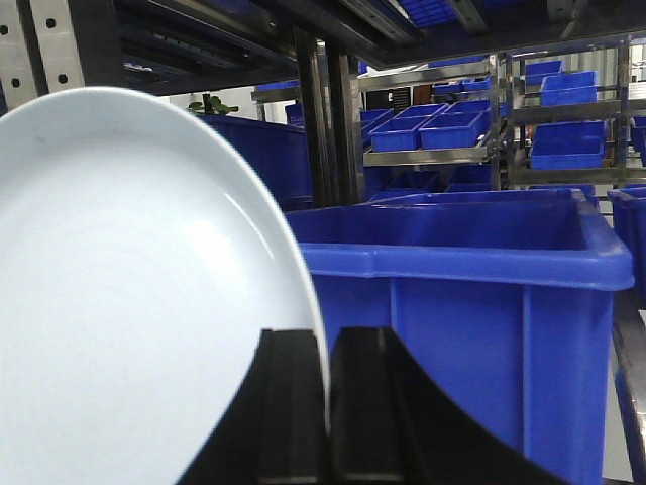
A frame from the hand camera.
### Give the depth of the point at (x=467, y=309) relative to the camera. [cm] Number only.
27.6

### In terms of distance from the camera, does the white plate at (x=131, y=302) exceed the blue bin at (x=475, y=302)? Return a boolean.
False

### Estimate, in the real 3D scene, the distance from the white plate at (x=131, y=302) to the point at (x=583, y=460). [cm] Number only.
24.9

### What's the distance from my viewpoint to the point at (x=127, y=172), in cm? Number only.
16.1

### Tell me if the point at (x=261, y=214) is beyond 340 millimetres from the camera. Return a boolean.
False

